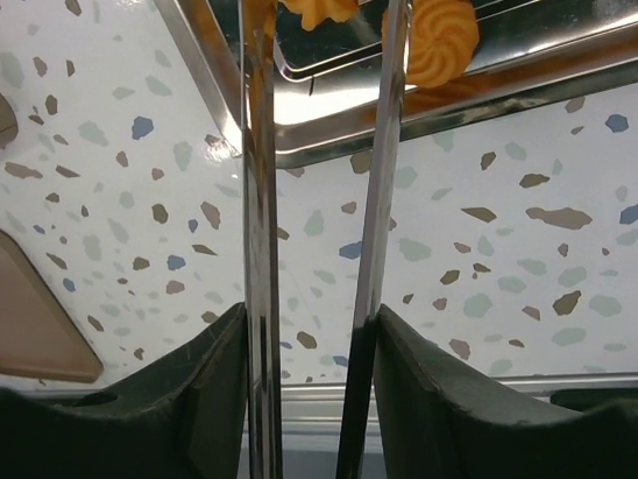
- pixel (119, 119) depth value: 27.3 cm
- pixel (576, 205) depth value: 23.1 cm
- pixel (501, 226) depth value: 24.8 cm
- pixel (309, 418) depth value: 40.1 cm
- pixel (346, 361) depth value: 34.6 cm
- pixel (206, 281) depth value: 33.5 cm
